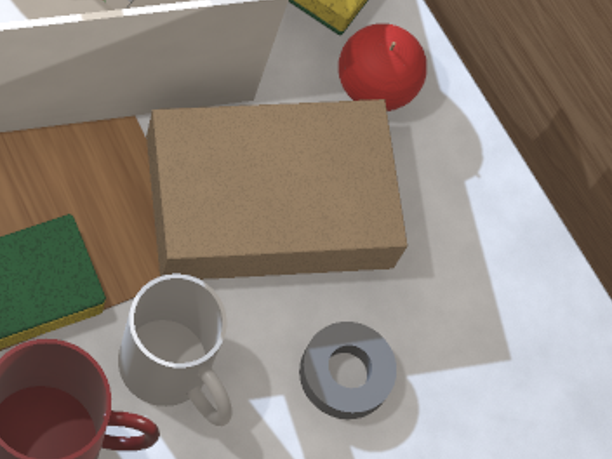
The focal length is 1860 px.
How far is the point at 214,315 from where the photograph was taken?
1.283 meters

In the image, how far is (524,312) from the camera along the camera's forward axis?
140.5 centimetres

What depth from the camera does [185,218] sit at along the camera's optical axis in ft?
4.357

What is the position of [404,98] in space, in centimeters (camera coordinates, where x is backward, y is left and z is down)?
(-140.7, -7.4, -9.9)

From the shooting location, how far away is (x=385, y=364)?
1351 mm

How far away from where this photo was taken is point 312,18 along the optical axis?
1.464 metres

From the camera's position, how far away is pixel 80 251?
1.326m

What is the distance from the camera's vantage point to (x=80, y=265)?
1322 mm

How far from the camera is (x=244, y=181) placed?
134.6cm

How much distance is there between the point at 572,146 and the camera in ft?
5.980
